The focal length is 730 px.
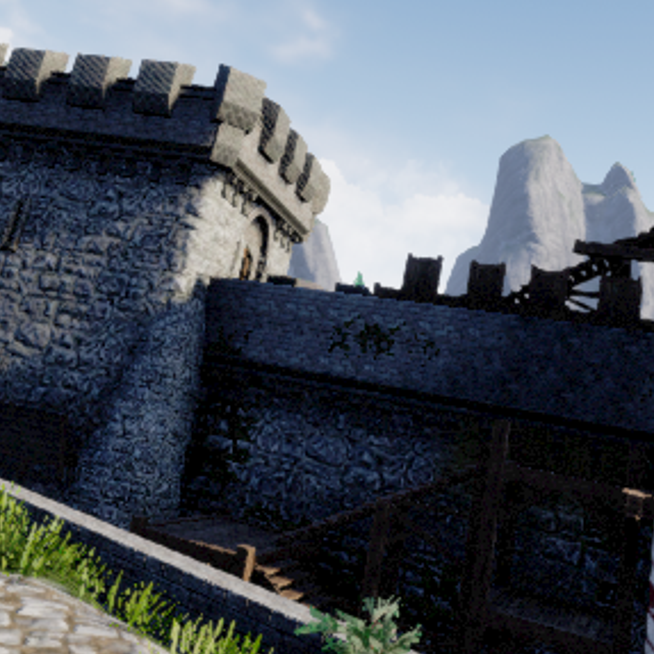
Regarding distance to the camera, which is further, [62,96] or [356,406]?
[62,96]

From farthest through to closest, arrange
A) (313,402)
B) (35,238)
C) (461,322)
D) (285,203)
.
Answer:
(285,203) > (35,238) > (313,402) > (461,322)

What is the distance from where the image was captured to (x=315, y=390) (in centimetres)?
2348

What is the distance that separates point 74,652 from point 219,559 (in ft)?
38.4

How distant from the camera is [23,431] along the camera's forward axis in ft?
77.1

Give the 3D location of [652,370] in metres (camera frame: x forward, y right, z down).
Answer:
(19.24, 8.63, 1.03)

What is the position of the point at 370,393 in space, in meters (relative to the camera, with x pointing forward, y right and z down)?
(22.33, 1.34, 1.79)

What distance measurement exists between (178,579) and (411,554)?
12.9 m

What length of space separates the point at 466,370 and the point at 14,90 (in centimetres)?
1810

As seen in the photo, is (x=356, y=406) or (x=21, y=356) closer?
(x=356, y=406)

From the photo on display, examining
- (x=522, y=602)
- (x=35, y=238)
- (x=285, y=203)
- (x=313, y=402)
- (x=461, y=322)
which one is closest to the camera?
(x=522, y=602)

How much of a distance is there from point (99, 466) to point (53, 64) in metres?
13.9

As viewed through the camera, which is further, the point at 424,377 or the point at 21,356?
the point at 21,356

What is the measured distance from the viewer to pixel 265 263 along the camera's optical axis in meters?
29.9

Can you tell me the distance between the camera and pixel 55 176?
25206mm

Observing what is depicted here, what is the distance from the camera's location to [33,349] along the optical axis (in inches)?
963

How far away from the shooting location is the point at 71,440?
23.7 meters

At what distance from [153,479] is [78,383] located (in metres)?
4.04

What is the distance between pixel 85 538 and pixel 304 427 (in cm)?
1271

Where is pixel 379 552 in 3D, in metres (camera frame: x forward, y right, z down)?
(18.49, 1.31, 5.18)

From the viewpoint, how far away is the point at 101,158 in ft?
81.0

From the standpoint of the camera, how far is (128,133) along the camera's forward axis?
24.3 metres

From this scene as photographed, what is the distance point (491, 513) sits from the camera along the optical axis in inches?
685
